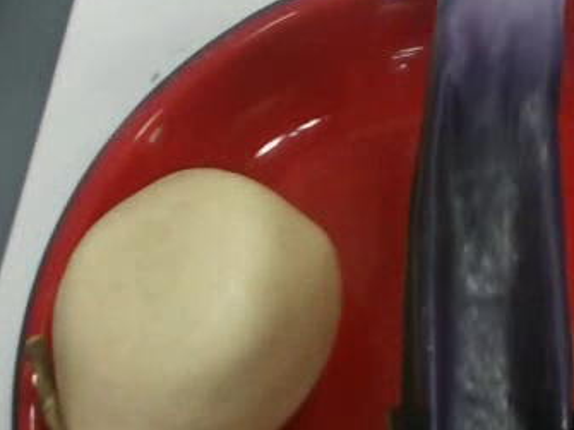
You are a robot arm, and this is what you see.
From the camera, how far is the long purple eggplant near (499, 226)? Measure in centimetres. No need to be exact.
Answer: The camera is 18 centimetres from the long purple eggplant near (499, 226).
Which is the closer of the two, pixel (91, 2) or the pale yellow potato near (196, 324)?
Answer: It looks like the pale yellow potato near (196, 324) is nearer.
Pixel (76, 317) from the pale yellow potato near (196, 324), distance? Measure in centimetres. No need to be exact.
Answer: Close to 3 centimetres.
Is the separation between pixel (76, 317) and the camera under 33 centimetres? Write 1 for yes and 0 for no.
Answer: 1
